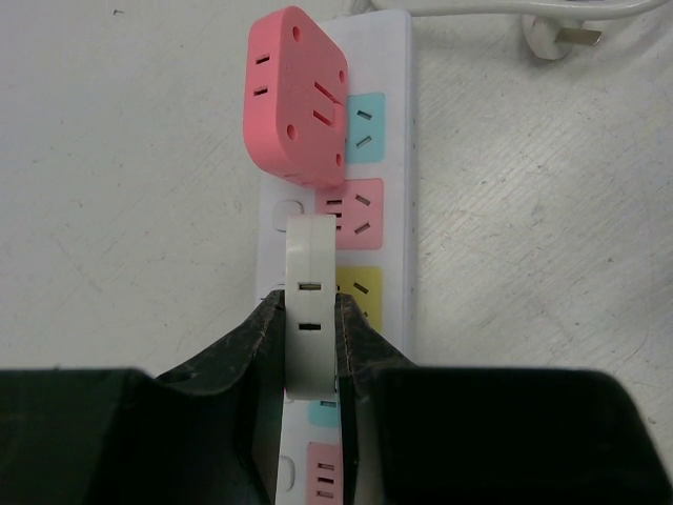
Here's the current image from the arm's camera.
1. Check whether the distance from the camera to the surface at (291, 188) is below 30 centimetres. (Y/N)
Y
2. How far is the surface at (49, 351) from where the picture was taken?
~29.2 centimetres
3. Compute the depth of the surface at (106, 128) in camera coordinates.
~29.0 centimetres
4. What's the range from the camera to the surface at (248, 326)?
~10.5 centimetres
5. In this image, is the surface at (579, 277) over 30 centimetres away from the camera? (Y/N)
N
